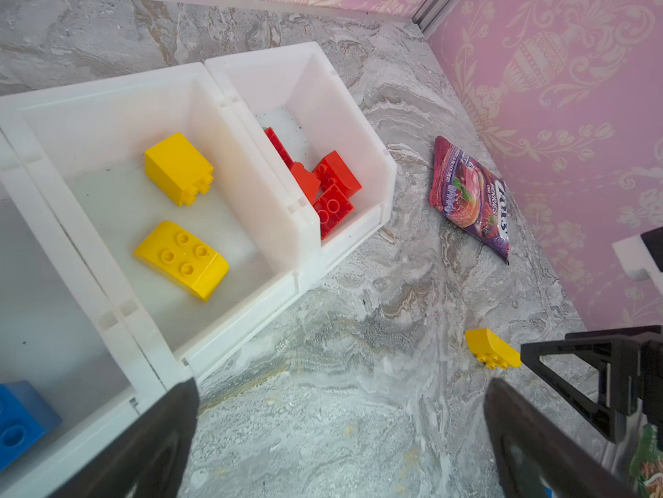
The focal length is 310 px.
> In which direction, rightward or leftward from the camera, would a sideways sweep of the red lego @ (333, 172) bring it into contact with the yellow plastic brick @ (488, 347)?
Rightward
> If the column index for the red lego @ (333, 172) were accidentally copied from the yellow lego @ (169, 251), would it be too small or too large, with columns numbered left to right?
Too small
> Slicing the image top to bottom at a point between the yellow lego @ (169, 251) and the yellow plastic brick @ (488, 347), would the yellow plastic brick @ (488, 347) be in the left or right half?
Right
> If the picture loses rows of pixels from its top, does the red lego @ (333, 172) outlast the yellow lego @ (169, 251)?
No
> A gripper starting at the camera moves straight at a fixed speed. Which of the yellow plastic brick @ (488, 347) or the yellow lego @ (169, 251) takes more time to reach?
The yellow plastic brick
